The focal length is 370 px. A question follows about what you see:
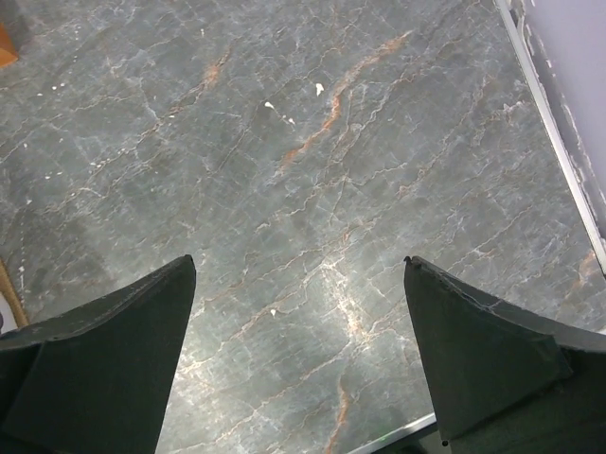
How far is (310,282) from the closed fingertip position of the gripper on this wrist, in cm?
18.8

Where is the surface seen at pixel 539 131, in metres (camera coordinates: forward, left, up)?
(0.345, -0.223, 0.091)

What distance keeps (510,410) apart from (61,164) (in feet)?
1.185

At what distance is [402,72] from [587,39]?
18.3 centimetres

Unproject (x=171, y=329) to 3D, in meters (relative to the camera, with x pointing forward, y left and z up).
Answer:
(0.124, 0.044, -0.034)

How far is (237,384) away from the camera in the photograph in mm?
333

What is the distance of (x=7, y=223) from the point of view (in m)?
0.315

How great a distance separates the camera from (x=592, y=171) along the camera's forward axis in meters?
0.373

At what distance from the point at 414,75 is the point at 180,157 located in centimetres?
22.3

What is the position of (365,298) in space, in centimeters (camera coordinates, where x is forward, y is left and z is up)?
(33.9, -5.8, -6.4)

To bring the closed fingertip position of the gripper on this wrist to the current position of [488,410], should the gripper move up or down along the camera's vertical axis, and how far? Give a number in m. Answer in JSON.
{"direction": "down", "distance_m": 0.025}

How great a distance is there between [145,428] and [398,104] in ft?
1.034

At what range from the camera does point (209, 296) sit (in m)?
0.329

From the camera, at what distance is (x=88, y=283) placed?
12.66 inches

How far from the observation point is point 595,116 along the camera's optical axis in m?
0.364

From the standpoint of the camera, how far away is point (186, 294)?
0.457 ft

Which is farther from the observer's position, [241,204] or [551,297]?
[551,297]

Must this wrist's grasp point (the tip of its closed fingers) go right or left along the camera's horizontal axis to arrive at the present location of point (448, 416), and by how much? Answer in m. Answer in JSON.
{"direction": "right", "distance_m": 0.044}

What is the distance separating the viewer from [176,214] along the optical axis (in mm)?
325

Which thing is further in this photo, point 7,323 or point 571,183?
point 571,183

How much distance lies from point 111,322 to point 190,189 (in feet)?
0.824

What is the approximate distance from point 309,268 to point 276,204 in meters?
0.064

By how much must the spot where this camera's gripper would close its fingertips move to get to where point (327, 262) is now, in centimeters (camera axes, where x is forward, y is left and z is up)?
(18.6, -2.4, -1.4)

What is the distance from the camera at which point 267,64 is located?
1.069 feet
